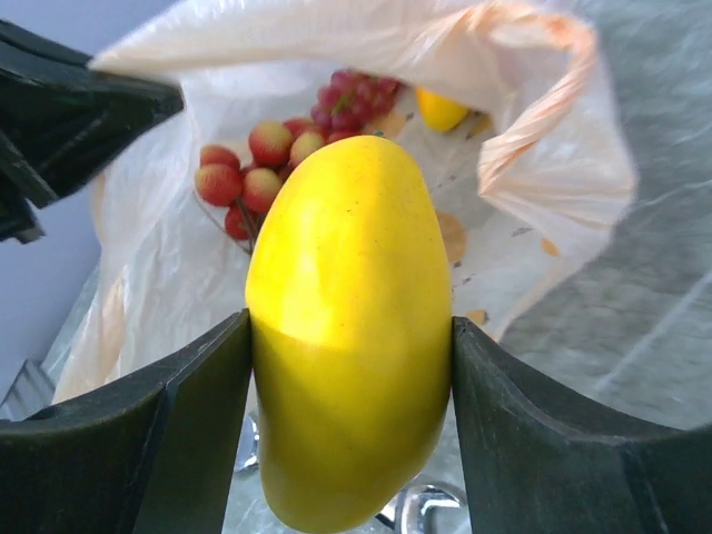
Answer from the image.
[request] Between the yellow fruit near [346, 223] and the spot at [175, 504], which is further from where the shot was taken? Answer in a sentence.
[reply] Out of the spot at [175, 504] and the yellow fruit near [346, 223], the one further from the camera is the yellow fruit near [346, 223].
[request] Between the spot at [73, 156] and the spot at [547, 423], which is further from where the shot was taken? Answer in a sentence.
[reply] Out of the spot at [547, 423] and the spot at [73, 156], the one further from the camera is the spot at [73, 156].
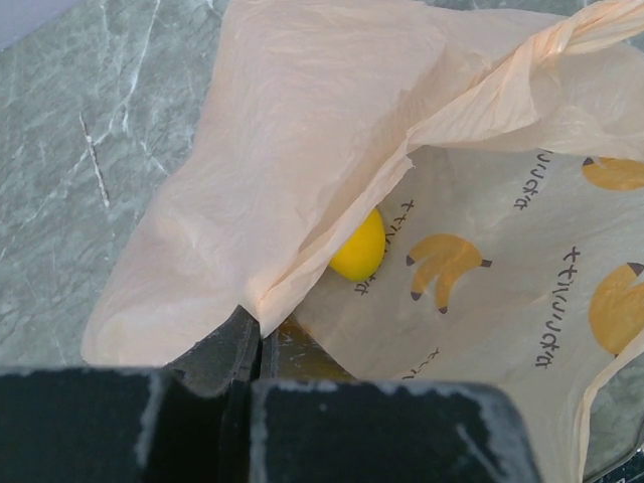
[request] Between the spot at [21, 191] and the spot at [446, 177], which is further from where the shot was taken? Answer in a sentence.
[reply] Out of the spot at [446, 177] and the spot at [21, 191], the one further from the camera is the spot at [21, 191].
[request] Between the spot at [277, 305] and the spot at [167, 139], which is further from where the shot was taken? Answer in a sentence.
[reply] Out of the spot at [167, 139] and the spot at [277, 305], the one further from the camera is the spot at [167, 139].
